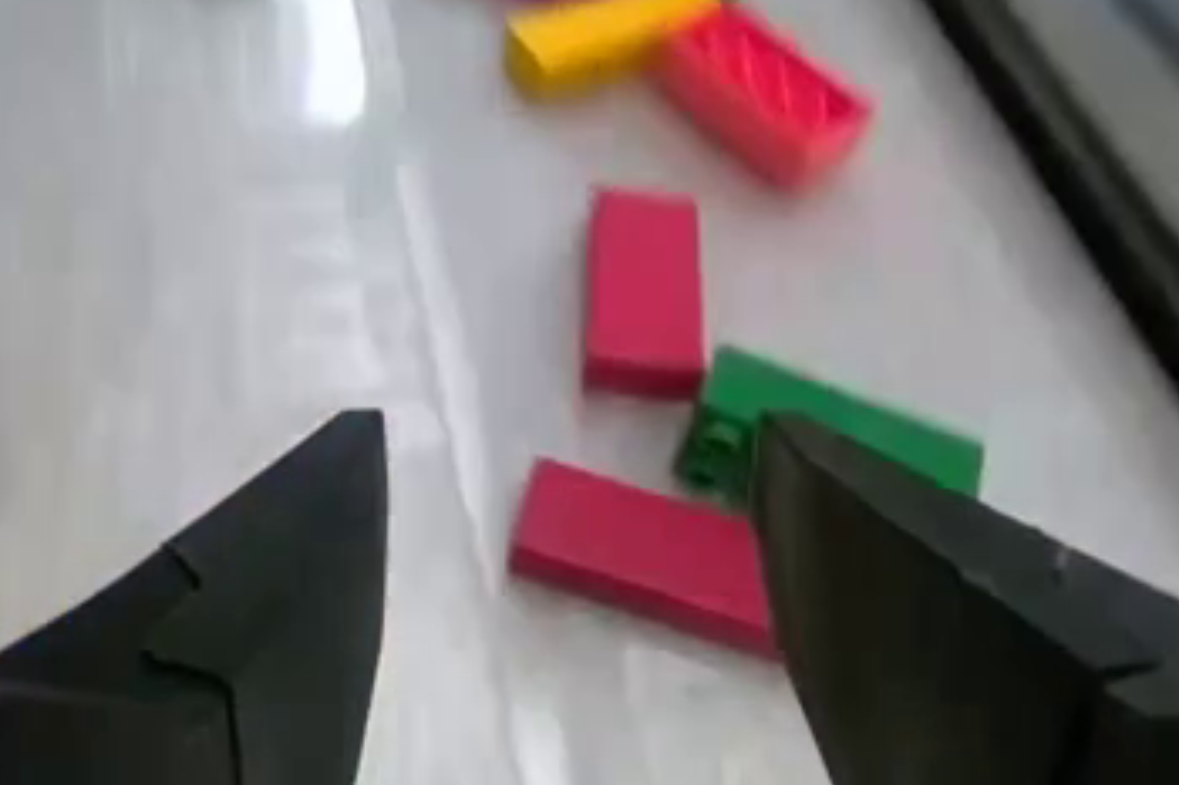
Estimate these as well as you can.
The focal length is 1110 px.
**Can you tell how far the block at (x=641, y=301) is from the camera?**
0.295 m

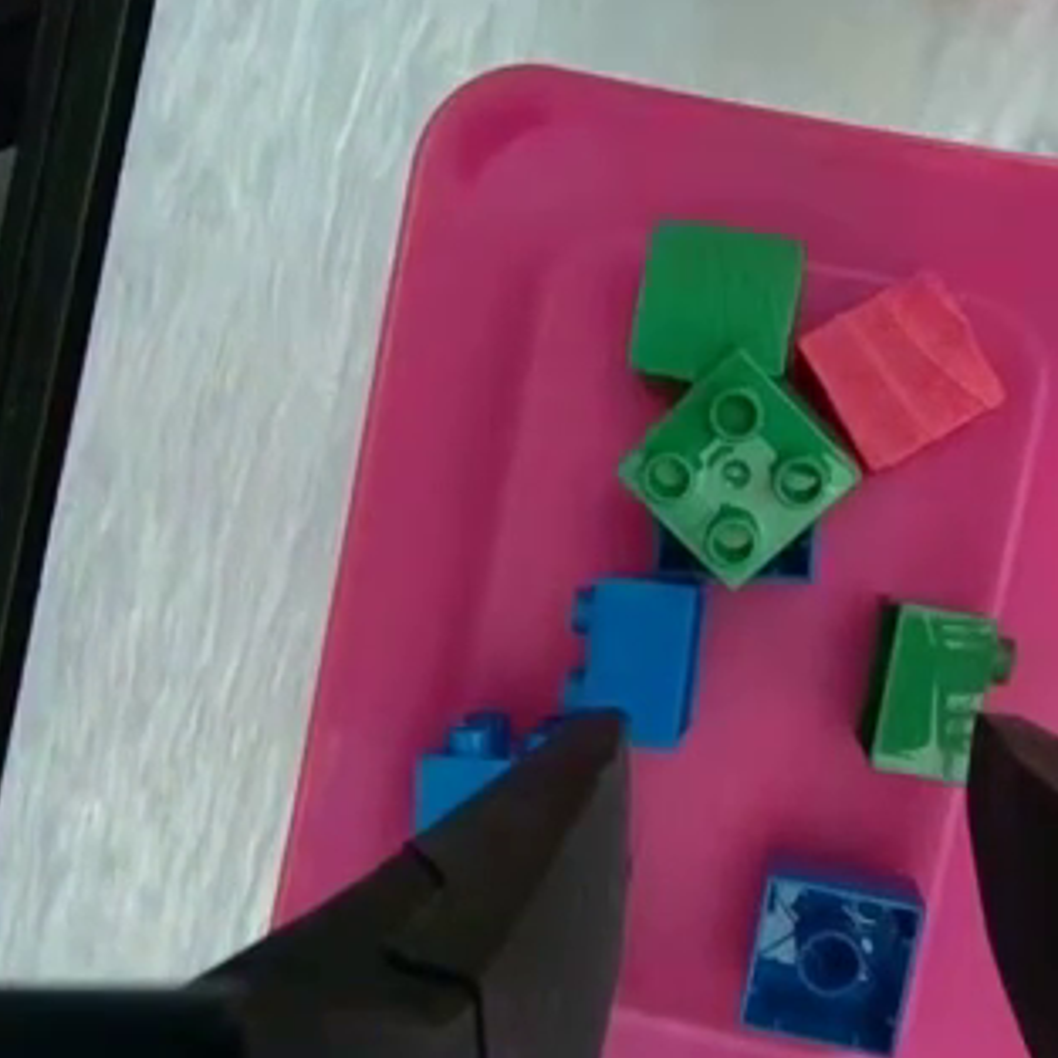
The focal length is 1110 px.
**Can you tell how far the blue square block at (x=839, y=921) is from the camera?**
0.228 m

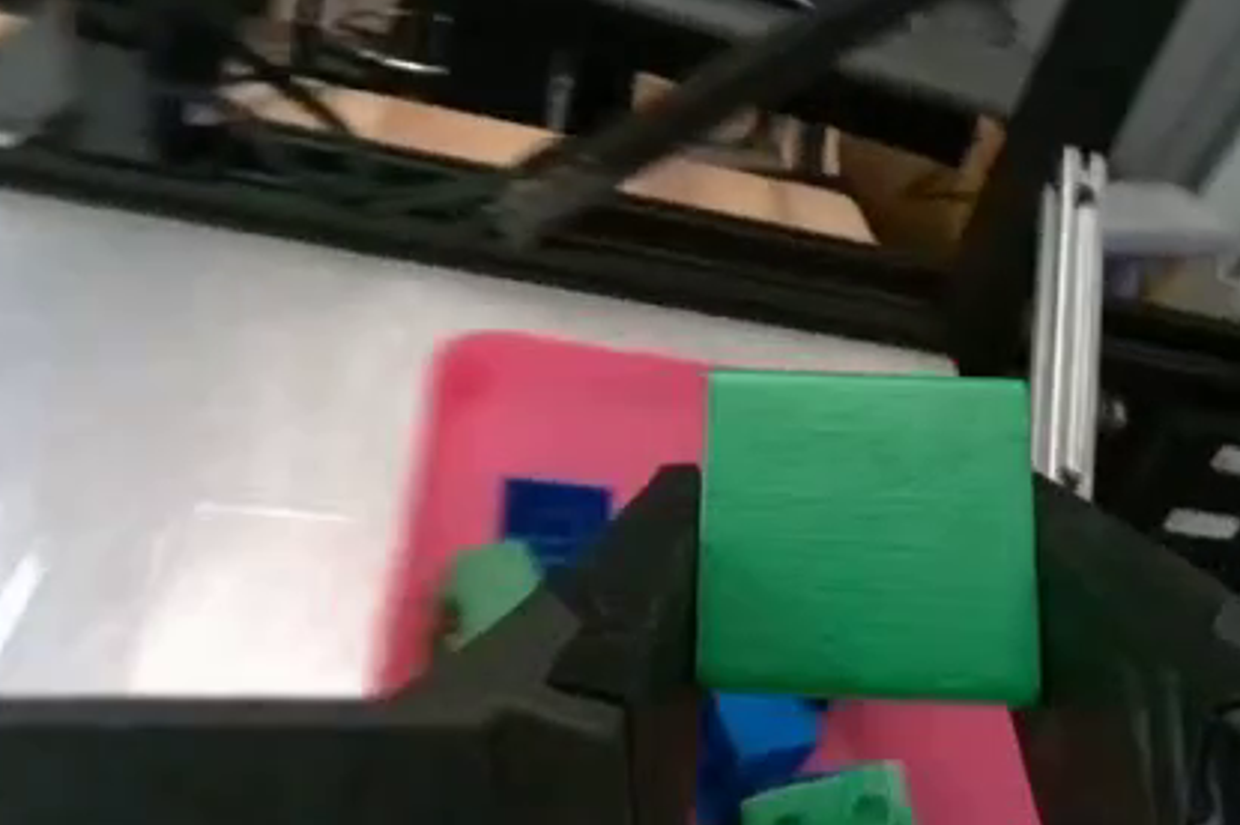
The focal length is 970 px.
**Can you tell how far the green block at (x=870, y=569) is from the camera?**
0.087 m

